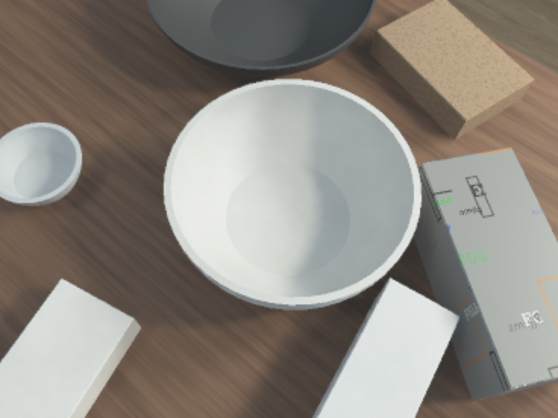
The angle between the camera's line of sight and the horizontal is 63°.
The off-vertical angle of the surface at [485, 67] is 90°.
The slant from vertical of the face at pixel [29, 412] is 90°.
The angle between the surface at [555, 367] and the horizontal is 0°.
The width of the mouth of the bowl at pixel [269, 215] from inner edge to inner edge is 6 inches.
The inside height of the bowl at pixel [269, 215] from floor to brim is 2 inches.
